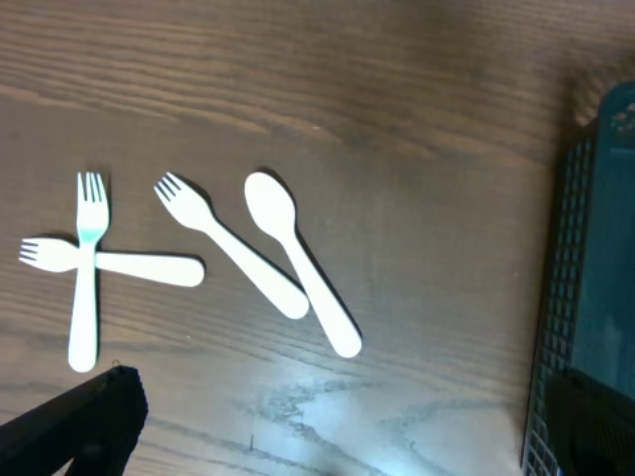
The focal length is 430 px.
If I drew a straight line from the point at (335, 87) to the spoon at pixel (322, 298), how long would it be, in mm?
Roughly 170 millimeters.
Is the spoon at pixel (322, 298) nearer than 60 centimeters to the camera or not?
Yes
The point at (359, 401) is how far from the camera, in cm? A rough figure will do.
34 centimeters, roughly.
